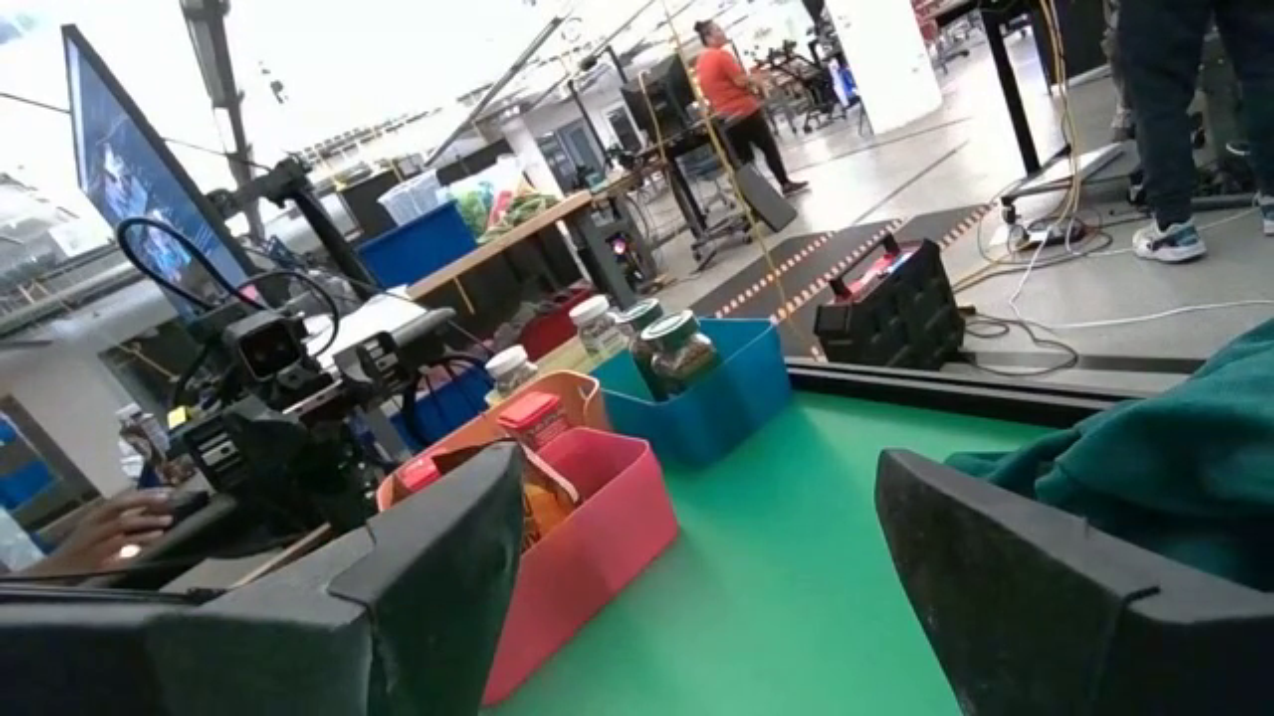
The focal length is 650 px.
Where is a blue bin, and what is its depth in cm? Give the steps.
Position in the image: (419, 247)
Edges: (406, 226), (430, 274)
Apparent size = sqrt((430 - 406)**2 + (274 - 226)**2) = 54 px
Physical size ~ 19.9 cm
Distance from the camera = focal length * physical size / apparent size = 650 * 19.9 / 54 = 239.5 cm
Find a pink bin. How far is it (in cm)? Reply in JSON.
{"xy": [594, 553], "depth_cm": 39.7}
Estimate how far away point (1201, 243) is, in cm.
202.8
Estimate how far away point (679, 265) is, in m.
5.213
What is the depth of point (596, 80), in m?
5.001
